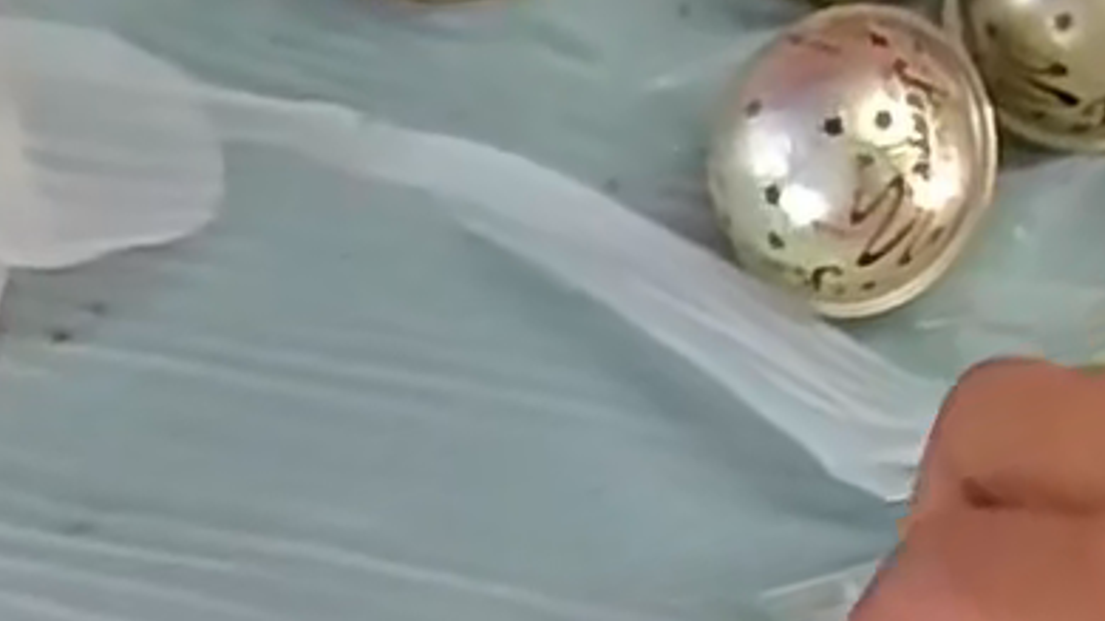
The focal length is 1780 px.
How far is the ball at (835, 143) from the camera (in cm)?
35.4
